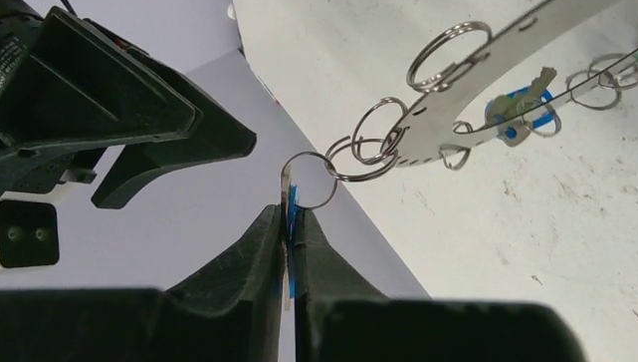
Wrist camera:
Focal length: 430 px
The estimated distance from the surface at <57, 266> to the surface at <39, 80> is 66.7 cm.
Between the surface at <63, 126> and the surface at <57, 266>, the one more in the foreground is the surface at <63, 126>.
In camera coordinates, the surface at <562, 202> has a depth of 32.0 cm.
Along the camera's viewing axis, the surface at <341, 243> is 76.4 cm out.
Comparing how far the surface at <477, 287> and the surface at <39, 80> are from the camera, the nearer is the surface at <39, 80>.
